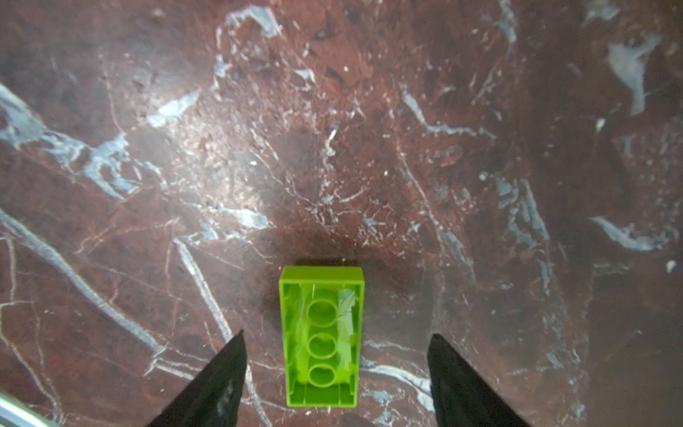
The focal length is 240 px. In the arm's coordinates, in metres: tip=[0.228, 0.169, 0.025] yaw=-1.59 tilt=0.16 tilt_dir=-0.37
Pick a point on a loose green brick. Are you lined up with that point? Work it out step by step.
Loose green brick: pixel (322, 337)
Where the gripper would land: (336, 333)
Error right in the picture ≈ -0.007 m
Error up in the picture ≈ -0.002 m
Picture right, in the arm's axes = (cos(yaw), sin(yaw)) = (cos(-1.59), sin(-1.59)) = (-0.019, -1.000)
Picture up, in the arm's axes = (-sin(yaw), cos(yaw)) = (1.000, -0.019)
Move = error right × picture right + error up × picture up = -0.007 × (-0.019, -1.000) + (-0.002) × (1.000, -0.019) = (-0.002, 0.007) m
Goal = tip + move = (0.228, 0.169) + (-0.002, 0.007) = (0.226, 0.176) m
Length of the move = √((-0.002)² + 0.007²) = 0.007 m
Lined up (within 0.02 m)? 0.007 < 0.02, so yes
